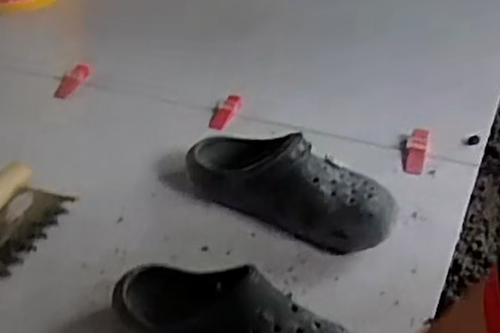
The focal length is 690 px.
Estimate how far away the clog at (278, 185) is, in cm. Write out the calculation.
Edges: (195, 143), (391, 230)
Real size ≈ 25.4 cm
Size in the image = √((391 − 195)² + (230 − 143)²) = 214 px
Depth = focal length × real size ÷ size in the image = 690 × 25.4 ÷ 214 = 81.9 cm
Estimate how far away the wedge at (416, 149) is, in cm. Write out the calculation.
Edges: (419, 128), (413, 174)
Real size ≈ 6.1 cm
Size in the image = √((419 − 413)² + (174 − 128)²) = 46 px
Depth = focal length × real size ÷ size in the image = 690 × 6.1 ÷ 46 = 91.5 cm
